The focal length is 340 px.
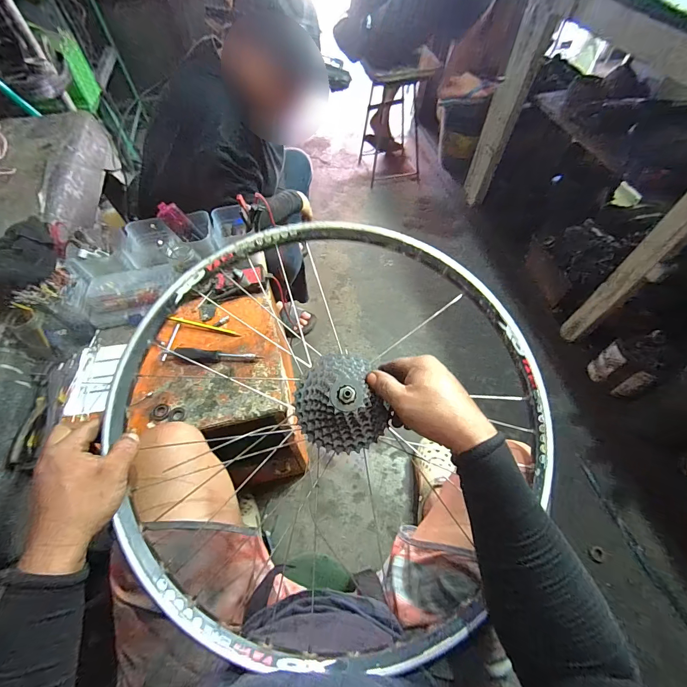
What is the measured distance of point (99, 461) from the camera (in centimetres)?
36.6

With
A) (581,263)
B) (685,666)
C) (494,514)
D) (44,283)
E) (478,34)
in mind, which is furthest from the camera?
(478,34)

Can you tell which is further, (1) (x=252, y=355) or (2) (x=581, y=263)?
(2) (x=581, y=263)

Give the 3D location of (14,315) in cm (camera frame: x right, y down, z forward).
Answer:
(-57.5, -4.8, 60.3)

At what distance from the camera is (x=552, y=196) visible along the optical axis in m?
1.340

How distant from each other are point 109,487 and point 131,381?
0.424 feet

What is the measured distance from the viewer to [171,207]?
2.333 ft

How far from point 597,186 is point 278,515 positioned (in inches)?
62.75

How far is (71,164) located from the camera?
934 millimetres

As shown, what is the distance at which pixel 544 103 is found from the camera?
48.32 inches

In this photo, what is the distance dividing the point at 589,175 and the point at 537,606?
148.7cm

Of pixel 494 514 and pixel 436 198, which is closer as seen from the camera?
pixel 494 514

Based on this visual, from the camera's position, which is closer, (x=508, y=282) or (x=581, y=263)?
(x=581, y=263)

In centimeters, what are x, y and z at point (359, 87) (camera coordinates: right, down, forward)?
(9.4, -139.4, 187.7)

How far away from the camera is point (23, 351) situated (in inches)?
24.68

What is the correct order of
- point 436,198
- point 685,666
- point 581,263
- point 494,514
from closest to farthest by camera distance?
point 494,514
point 685,666
point 581,263
point 436,198

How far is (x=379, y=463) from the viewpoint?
3.288 ft

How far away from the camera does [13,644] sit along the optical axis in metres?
0.295

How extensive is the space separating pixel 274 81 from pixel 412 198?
1141mm

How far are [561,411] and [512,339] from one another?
803mm

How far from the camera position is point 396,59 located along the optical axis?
132.1cm

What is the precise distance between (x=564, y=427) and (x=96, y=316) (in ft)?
4.147

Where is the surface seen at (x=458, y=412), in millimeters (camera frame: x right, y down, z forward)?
(116, 71, 342)
